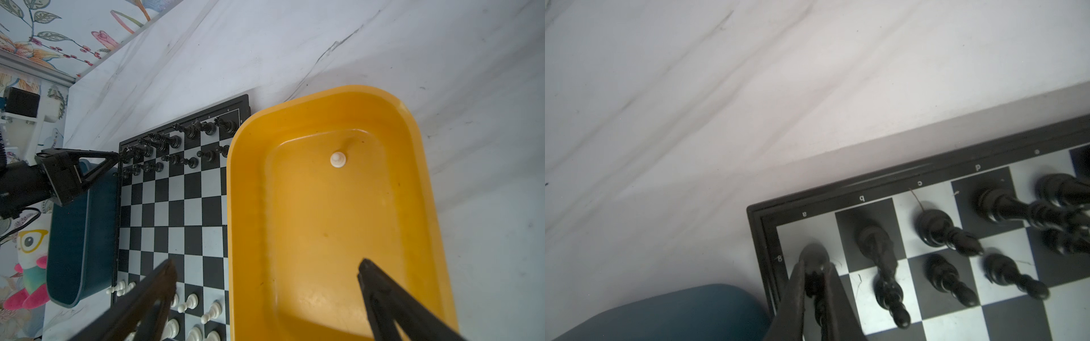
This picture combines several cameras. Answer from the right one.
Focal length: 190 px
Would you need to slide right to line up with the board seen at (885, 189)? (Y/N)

Y

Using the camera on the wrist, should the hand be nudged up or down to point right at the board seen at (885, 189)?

up

